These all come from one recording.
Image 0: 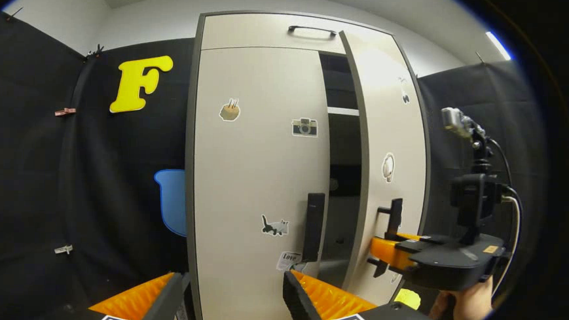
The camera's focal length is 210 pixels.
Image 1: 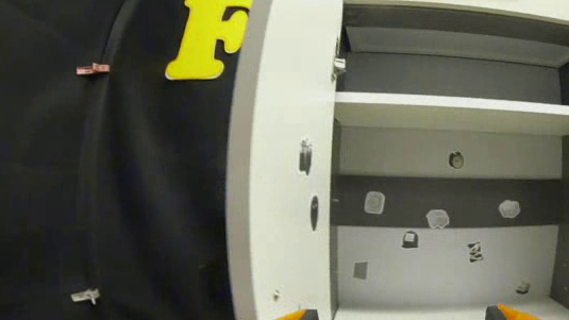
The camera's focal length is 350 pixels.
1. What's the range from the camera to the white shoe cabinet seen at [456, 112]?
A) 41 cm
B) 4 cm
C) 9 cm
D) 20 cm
A
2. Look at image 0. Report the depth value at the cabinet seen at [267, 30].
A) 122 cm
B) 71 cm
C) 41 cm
C
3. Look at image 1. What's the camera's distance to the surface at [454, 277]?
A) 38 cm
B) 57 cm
B
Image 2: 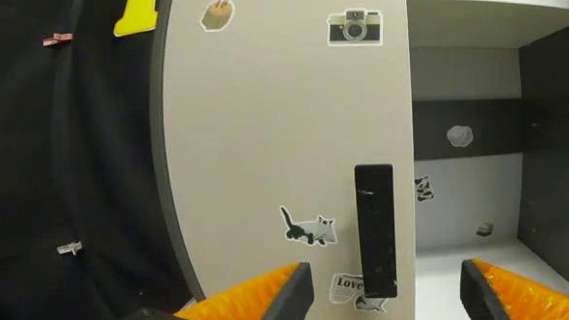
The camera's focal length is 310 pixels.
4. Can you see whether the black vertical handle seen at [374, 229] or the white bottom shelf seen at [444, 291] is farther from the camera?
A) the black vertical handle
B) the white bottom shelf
B
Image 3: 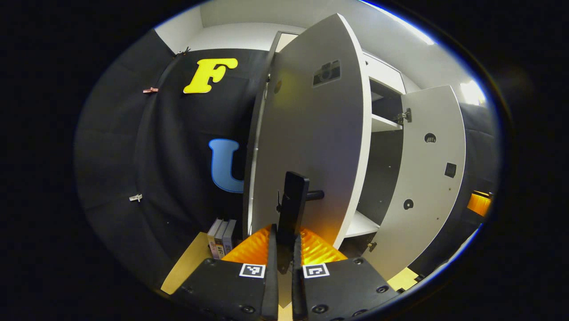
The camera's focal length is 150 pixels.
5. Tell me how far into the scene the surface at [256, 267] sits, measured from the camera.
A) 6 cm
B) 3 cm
A
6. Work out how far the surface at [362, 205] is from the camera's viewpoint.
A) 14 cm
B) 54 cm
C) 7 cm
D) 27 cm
B
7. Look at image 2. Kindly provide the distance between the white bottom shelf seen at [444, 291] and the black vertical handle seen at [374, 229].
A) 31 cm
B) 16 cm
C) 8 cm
A
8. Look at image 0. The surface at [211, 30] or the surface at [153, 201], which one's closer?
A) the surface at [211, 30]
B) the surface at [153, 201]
A
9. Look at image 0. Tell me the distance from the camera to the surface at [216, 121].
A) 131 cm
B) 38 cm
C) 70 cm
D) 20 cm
B
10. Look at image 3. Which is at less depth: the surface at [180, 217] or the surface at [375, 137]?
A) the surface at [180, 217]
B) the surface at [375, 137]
B
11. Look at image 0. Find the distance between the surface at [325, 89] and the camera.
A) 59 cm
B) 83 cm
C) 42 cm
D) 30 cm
C
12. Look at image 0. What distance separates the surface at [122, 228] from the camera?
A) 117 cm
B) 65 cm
B
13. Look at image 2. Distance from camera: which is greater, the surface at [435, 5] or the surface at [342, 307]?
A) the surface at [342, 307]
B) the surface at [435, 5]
A
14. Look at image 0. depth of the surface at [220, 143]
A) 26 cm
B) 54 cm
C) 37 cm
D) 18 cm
C
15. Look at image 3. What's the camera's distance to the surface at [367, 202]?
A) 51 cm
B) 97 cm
A
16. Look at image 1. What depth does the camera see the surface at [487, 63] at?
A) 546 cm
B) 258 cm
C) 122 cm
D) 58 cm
D
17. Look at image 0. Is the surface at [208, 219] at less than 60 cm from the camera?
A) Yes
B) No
A
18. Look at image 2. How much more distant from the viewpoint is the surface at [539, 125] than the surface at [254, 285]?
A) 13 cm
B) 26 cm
B
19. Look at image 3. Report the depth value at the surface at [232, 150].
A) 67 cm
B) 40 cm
A
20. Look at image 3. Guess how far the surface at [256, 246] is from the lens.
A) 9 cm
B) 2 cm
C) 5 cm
A
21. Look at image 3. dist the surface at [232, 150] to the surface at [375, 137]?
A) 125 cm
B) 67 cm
B
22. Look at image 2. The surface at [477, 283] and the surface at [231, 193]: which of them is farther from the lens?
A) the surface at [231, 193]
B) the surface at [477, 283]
A
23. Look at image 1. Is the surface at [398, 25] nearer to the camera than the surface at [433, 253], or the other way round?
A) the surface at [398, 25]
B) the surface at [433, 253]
A
